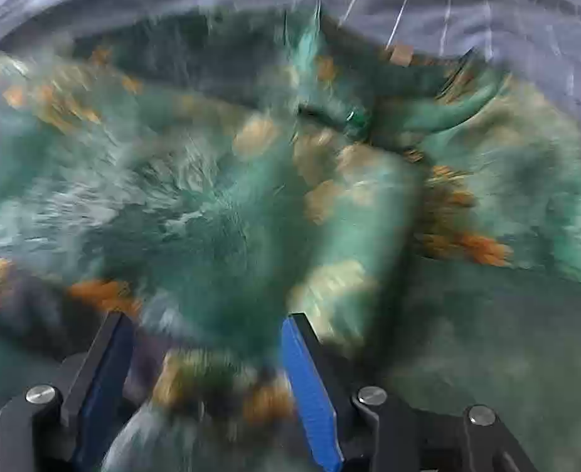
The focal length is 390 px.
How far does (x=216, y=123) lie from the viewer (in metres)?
0.217

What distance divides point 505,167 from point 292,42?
0.173 metres

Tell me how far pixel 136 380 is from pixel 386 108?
0.215 meters

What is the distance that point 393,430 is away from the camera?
0.236 ft

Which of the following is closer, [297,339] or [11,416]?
[11,416]

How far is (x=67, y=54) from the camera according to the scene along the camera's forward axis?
0.792 feet

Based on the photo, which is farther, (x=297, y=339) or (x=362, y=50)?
(x=362, y=50)

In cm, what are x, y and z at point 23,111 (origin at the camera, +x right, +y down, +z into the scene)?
(-16.7, -8.0, 19.5)

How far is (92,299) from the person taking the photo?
157 millimetres

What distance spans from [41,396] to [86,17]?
1.325 feet

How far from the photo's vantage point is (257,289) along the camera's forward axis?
0.171m

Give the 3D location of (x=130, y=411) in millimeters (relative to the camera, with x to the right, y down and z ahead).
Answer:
(-61, 72, 136)

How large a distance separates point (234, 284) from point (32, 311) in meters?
0.096

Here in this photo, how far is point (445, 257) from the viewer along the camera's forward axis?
0.188m

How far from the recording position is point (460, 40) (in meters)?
0.339

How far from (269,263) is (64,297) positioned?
0.316ft

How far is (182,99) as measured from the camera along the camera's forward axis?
0.223m

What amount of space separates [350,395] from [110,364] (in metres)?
0.059

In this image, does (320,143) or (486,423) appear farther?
(320,143)

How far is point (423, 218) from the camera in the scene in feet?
0.655

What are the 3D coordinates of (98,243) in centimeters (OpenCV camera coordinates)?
(-9.1, 0.4, 16.9)

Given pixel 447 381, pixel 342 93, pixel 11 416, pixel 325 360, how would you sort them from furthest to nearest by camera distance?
pixel 342 93 > pixel 447 381 > pixel 325 360 > pixel 11 416

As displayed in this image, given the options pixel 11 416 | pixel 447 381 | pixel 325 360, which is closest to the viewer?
pixel 11 416
